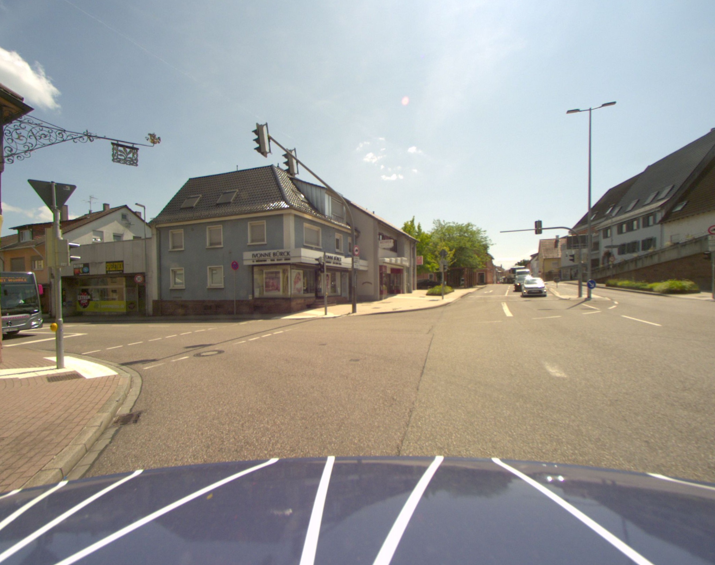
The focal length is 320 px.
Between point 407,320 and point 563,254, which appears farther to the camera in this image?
point 563,254

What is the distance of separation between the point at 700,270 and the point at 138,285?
151 ft

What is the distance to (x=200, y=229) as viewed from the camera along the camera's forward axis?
834 inches

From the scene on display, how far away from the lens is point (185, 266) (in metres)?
21.5

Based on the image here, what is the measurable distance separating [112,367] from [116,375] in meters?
1.18

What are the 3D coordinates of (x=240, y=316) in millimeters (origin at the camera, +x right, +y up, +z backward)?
(-7349, -2146, -19344)

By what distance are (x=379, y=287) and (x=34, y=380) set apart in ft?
75.8

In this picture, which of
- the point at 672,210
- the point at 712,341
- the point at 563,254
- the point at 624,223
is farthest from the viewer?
the point at 563,254

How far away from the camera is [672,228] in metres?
38.0

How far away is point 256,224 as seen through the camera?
792 inches

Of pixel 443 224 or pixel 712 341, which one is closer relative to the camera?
pixel 712 341

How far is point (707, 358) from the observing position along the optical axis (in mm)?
6931

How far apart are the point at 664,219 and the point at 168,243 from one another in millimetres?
50460

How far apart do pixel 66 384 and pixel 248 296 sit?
1418cm

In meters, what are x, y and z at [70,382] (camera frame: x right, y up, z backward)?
(-5.99, -2.08, -6.10)

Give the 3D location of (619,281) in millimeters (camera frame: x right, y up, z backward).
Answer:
(26299, 34, -34894)

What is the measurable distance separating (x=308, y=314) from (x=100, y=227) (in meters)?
25.9

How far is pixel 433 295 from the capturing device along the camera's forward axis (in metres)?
31.1

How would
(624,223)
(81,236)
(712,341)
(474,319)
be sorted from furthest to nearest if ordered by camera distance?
(624,223), (81,236), (474,319), (712,341)

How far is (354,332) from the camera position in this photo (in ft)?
38.9

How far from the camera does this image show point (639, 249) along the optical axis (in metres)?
43.1

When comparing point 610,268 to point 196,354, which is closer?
point 196,354

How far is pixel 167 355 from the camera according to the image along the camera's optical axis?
8.86 m
